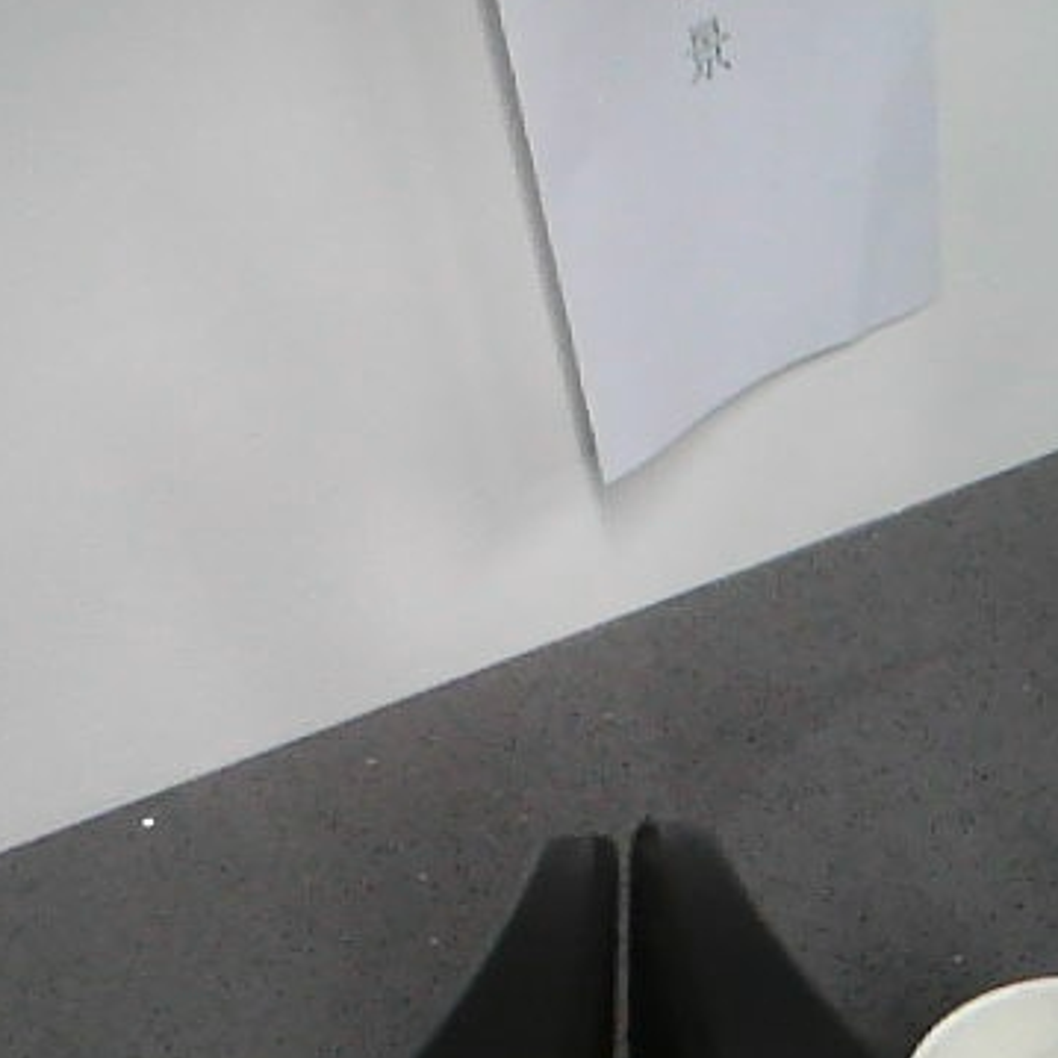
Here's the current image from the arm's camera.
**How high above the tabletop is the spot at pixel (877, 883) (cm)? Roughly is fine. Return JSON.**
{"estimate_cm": 0}

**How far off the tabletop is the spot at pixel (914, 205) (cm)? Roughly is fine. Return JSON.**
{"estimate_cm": 16}

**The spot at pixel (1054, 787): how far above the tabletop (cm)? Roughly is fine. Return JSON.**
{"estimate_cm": 0}

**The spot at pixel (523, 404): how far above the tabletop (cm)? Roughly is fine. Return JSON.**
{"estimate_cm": 13}

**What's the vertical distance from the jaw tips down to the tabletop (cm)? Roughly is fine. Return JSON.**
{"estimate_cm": 38}

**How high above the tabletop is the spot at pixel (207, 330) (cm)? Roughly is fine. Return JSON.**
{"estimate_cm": 21}

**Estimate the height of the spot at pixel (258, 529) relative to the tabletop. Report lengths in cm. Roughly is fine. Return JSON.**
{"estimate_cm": 11}

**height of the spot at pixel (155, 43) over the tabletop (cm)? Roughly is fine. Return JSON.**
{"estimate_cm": 32}

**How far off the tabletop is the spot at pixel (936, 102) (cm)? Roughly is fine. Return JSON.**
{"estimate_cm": 21}

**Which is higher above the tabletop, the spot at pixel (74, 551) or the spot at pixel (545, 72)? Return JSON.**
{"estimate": "spot at pixel (545, 72)"}

